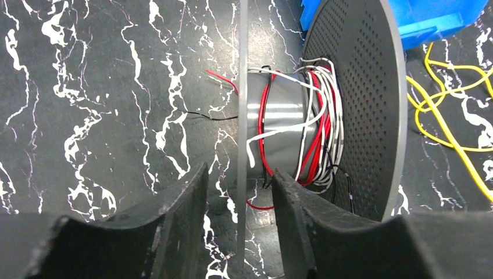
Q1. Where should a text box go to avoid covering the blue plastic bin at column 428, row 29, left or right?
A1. Left.

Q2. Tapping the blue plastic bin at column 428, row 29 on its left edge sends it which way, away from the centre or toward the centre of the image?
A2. Away from the centre.

